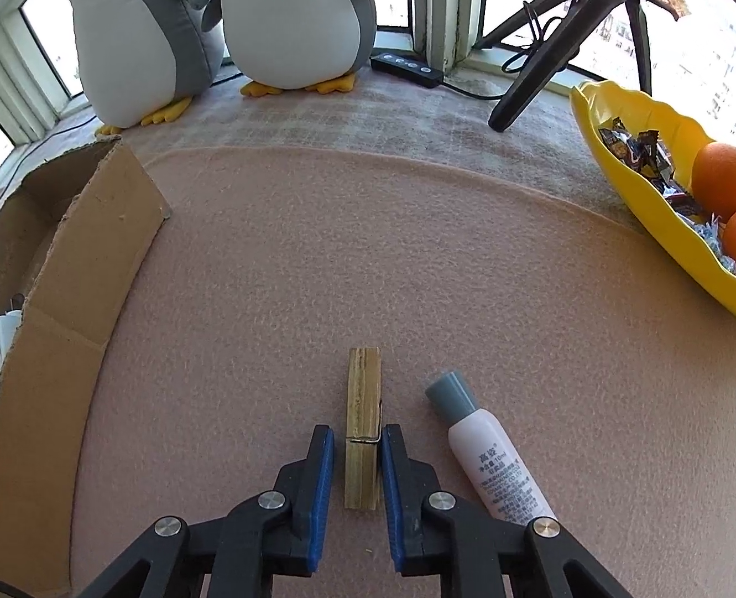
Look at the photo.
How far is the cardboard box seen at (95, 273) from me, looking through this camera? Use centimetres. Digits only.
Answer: 12.9
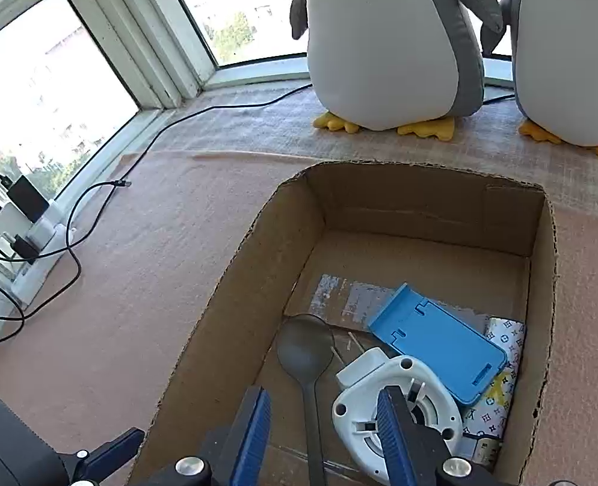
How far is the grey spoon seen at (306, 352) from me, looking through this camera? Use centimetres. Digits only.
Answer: 22.5
